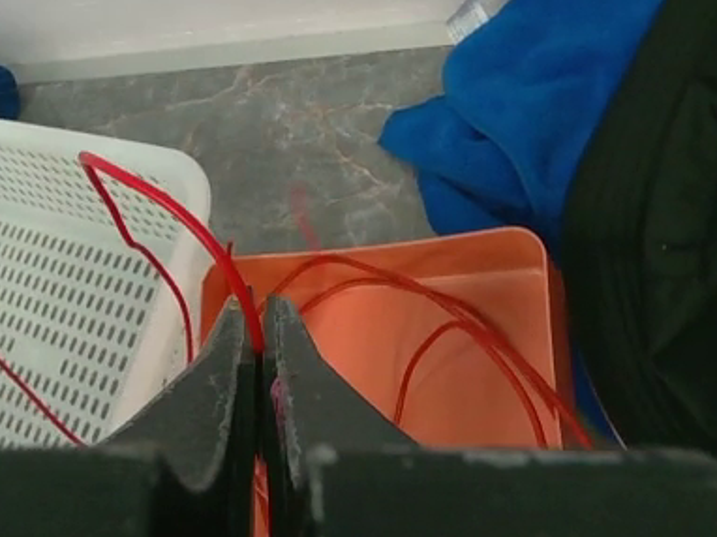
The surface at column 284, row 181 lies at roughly 0.475 m from the camera.
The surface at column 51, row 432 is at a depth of 0.473 m.
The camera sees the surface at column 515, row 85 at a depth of 0.398 m.
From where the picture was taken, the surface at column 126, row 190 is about 0.427 m away.
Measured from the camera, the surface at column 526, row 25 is 0.420 m away.
